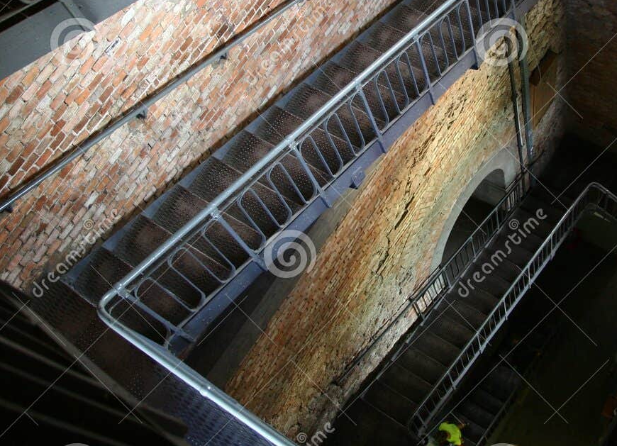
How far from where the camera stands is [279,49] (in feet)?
22.1

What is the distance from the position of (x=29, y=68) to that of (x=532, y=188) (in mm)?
8929

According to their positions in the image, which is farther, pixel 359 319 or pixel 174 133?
pixel 359 319

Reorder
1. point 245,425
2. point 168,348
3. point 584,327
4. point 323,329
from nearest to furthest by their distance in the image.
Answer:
point 245,425, point 168,348, point 323,329, point 584,327

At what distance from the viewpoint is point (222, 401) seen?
13.0ft

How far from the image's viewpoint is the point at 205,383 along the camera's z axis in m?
4.09

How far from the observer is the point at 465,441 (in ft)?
32.5

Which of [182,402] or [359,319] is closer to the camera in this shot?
[182,402]

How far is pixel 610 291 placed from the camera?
12.1 metres

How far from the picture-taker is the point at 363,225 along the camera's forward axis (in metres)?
8.07

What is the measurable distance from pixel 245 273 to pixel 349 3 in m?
3.07

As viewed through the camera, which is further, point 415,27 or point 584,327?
point 584,327

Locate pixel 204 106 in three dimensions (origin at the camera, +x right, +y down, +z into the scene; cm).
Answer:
(-90, -102, 640)

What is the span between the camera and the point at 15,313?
228cm

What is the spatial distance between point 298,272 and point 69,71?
9.01ft

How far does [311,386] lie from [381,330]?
4.99 feet

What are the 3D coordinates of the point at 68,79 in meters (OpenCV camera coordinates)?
(-1.72, -1.05, 5.38)

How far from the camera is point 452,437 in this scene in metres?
9.54

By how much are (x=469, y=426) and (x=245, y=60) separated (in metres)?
6.63

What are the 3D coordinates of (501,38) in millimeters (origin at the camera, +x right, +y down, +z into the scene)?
(2235, -2135, 8032)

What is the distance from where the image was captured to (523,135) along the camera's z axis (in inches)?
418

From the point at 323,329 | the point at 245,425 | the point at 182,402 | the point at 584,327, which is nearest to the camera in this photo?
the point at 245,425

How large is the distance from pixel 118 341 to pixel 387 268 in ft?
13.9
